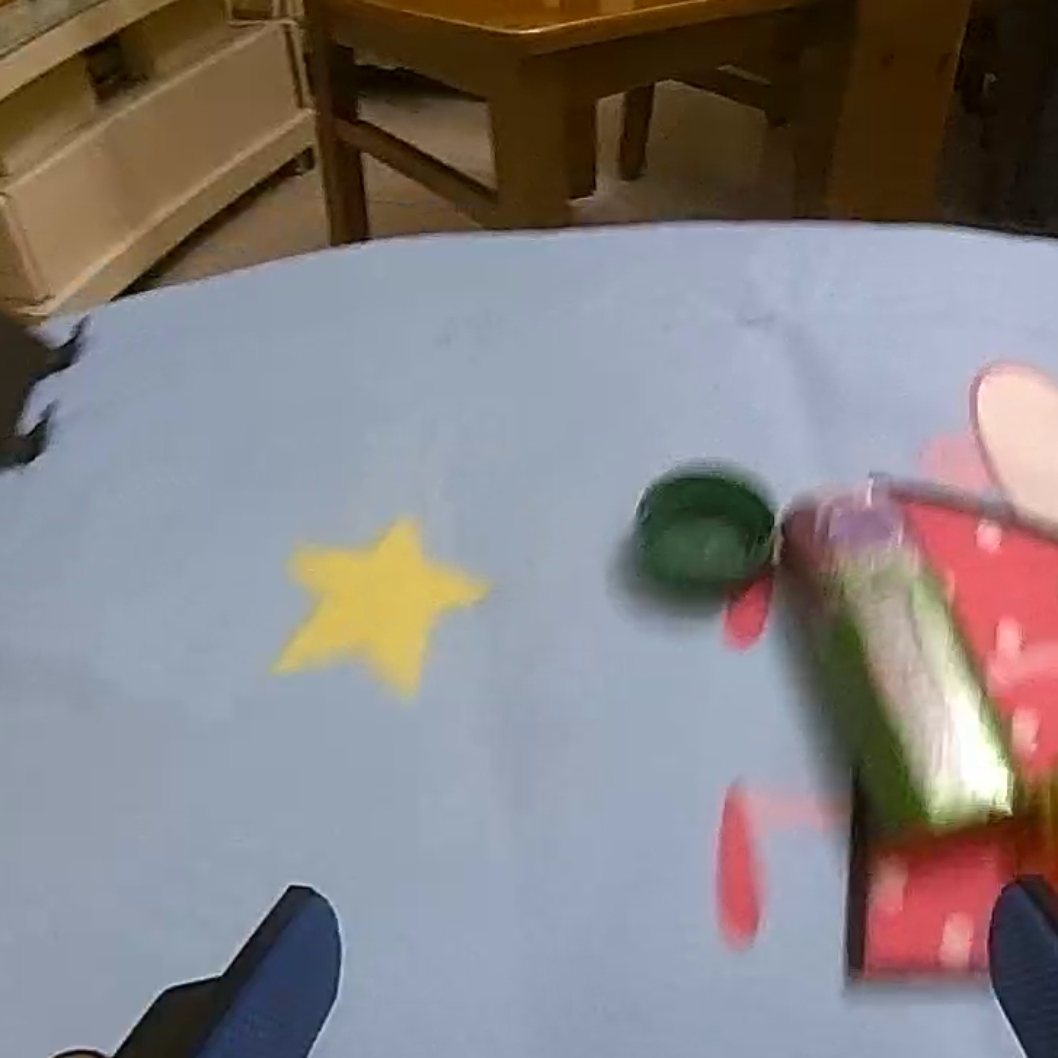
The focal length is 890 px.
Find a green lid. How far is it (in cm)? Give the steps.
Location: (705, 526)
Opposite edges: (635, 534), (776, 534)
Size in pixels = 776 - 635 = 141 px
True size ≈ 3.2 cm
Distance = focal length * true size / size in pixels = 890 * 3.2 / 141 = 20.2 cm
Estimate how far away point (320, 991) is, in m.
0.103
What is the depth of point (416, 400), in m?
0.240
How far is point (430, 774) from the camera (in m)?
0.179
